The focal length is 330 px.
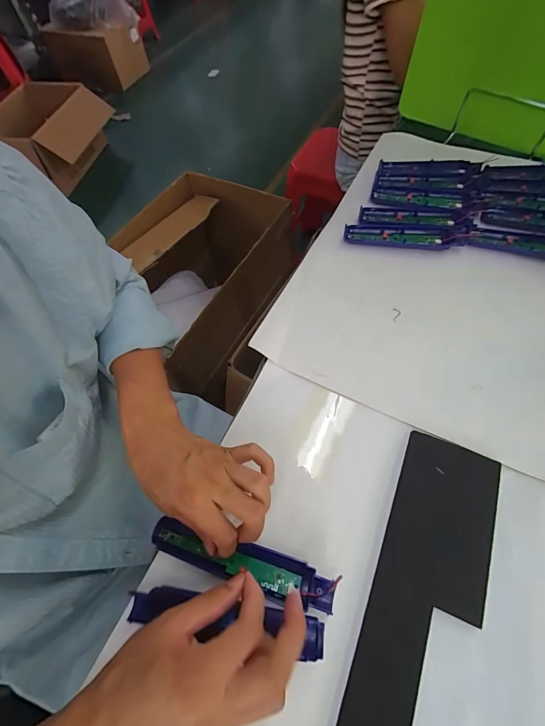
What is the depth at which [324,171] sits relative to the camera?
1.03 meters

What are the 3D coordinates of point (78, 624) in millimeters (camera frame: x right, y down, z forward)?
(-232, 312, 389)

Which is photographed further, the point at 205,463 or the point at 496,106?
the point at 496,106

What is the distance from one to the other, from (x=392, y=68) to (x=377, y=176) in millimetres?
449

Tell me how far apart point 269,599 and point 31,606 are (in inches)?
7.93

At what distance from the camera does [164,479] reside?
0.909 ft

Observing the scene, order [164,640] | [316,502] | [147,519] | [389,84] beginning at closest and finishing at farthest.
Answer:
1. [164,640]
2. [316,502]
3. [147,519]
4. [389,84]

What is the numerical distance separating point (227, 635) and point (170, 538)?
11.5 cm

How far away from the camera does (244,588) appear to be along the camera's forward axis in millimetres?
259

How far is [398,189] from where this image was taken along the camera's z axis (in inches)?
21.59

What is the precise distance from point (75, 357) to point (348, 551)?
0.33 m

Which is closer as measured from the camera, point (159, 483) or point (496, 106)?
point (159, 483)

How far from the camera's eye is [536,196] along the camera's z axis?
0.54 meters

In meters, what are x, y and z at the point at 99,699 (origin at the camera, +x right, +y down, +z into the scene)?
(-0.112, 0.218, 0.212)

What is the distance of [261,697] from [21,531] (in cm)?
24.3

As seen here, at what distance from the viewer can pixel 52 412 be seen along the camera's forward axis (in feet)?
1.02

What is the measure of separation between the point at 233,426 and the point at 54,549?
0.21m

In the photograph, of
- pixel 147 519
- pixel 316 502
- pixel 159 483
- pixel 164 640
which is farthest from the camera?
pixel 147 519

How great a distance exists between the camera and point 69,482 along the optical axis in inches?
12.33

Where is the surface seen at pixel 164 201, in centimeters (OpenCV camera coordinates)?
(-33.6, -50.1, 101.0)

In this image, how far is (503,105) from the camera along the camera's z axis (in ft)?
1.96

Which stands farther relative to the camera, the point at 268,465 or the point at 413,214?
the point at 413,214

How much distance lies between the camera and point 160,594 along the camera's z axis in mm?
289
